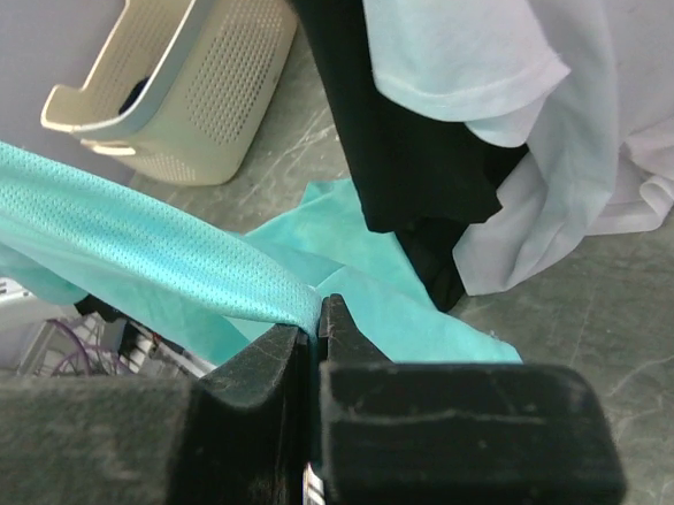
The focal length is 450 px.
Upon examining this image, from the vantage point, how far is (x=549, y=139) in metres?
0.37

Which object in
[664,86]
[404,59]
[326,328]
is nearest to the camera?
[326,328]

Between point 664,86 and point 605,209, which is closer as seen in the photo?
point 664,86

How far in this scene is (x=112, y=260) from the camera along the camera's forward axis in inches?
5.33

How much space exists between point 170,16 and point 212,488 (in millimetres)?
947

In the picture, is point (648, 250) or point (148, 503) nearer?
point (148, 503)

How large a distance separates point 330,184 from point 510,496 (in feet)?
1.84

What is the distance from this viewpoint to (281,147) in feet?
2.25

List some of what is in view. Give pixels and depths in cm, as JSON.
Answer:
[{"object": "fabric", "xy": [136, 245], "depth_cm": 13.4}]

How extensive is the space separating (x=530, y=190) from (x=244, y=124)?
426 millimetres

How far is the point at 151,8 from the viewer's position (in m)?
0.79

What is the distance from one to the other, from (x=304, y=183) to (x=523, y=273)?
0.32 m

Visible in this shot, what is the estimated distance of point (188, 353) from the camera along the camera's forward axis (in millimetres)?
627

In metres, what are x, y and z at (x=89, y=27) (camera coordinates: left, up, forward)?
(0.417, 0.379, 0.750)

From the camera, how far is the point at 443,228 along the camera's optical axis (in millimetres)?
486

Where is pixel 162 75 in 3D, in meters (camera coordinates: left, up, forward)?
(0.214, 0.218, 0.551)

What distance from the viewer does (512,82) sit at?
0.22 meters

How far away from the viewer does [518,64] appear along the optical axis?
8.39 inches
